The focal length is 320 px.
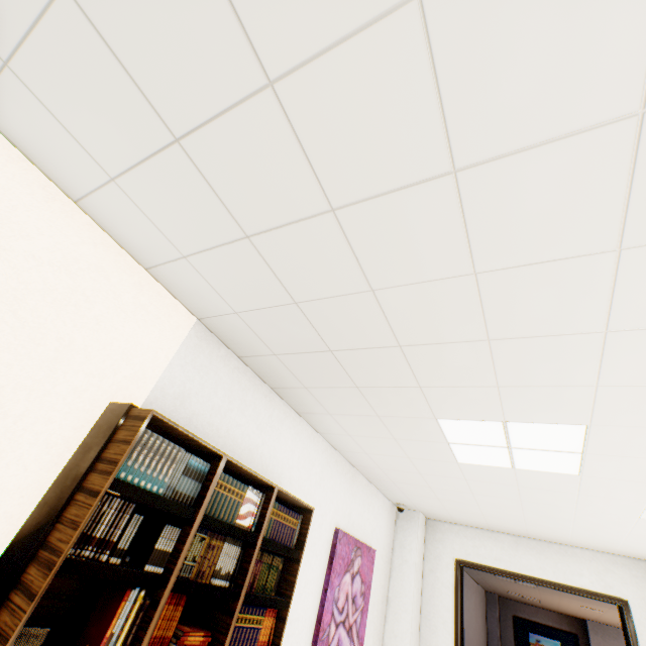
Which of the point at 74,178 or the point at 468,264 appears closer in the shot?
the point at 468,264

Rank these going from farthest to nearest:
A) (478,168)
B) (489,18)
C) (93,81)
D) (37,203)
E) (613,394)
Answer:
1. (613,394)
2. (37,203)
3. (93,81)
4. (478,168)
5. (489,18)

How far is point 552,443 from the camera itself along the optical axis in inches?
98.3

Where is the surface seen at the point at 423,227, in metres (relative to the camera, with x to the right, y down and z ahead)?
(0.43, -0.40, 1.37)

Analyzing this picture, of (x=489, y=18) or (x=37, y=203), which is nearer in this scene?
(x=489, y=18)

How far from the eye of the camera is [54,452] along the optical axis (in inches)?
63.3

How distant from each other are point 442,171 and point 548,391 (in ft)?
5.27

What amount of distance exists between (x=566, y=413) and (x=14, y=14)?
3337mm

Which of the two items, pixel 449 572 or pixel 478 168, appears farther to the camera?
pixel 449 572

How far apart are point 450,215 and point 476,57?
504 millimetres

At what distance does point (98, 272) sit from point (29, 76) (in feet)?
2.98

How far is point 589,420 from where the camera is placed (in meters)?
2.13

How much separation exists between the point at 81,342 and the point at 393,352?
1813 mm

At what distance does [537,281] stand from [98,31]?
1930mm

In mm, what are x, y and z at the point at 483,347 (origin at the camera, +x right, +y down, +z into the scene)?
(923, 142, 1852)

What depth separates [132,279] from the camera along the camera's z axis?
2.04 metres

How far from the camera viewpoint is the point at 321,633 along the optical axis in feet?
10.6

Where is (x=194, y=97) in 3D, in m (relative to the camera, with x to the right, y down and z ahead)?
(-0.48, -0.84, 1.20)

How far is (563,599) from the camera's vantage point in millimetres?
9055

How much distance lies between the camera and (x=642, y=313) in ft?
4.64

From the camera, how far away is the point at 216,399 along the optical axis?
250cm

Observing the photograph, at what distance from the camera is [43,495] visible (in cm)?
155

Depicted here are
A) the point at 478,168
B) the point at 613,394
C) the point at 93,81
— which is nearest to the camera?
the point at 478,168
